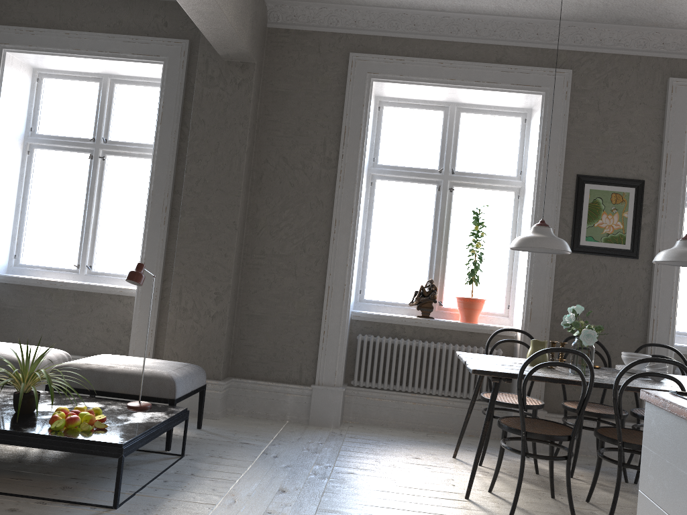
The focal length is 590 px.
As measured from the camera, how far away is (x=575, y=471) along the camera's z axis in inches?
161

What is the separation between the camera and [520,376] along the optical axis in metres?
3.10

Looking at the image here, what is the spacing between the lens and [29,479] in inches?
117

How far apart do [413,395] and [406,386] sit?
95 mm

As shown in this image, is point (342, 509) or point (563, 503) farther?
point (563, 503)

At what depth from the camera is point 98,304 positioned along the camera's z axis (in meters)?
5.04

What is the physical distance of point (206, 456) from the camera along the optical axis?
141 inches

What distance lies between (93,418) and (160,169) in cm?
242

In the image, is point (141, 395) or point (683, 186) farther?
point (683, 186)

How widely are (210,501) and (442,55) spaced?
3637 mm

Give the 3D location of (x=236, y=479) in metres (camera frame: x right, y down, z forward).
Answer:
(-0.73, 1.22, 3.25)

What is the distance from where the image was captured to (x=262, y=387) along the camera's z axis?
4.67 meters

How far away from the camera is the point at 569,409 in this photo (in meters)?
4.03

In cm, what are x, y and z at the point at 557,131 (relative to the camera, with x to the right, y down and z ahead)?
(148, -99, 466)

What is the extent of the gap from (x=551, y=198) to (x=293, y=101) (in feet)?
7.20

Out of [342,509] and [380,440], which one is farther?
[380,440]

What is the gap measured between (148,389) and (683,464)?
295 cm

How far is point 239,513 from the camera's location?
2.80m

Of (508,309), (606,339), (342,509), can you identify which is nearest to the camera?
(342,509)

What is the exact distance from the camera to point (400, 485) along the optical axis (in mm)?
3438

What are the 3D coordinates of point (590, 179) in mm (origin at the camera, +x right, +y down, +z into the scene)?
(1728, -610, 4635)

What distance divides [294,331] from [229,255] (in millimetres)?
789

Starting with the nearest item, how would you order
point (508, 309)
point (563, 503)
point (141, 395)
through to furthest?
point (563, 503)
point (141, 395)
point (508, 309)
